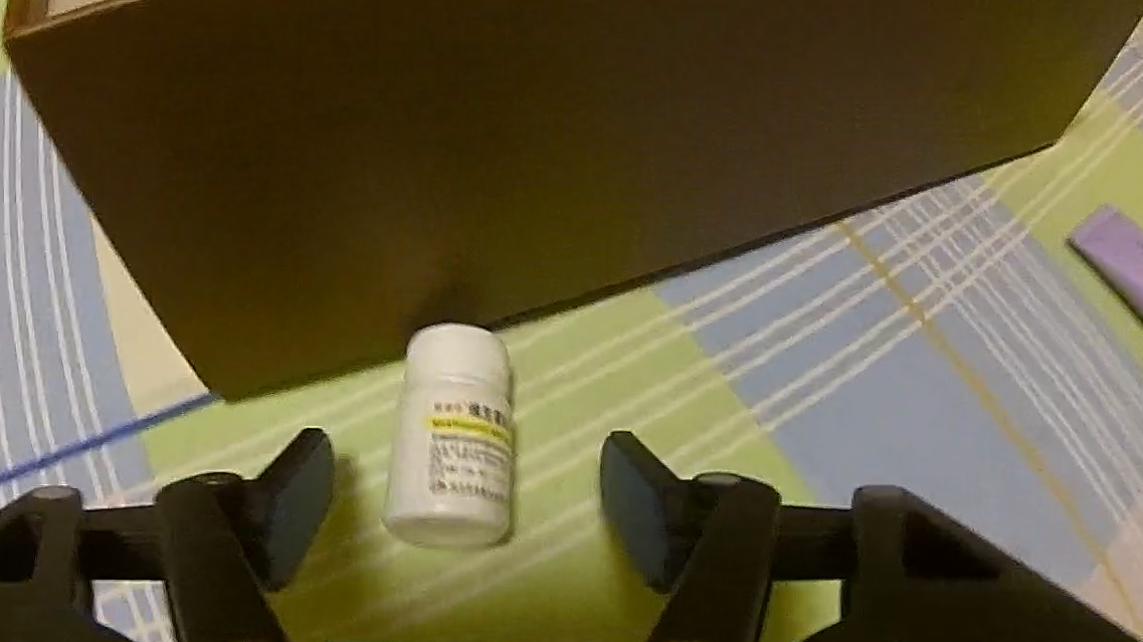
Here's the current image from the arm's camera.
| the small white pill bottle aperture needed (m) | 0.026 |
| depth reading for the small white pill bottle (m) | 0.154 |
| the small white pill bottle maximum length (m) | 0.051 |
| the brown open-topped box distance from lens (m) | 0.124 |
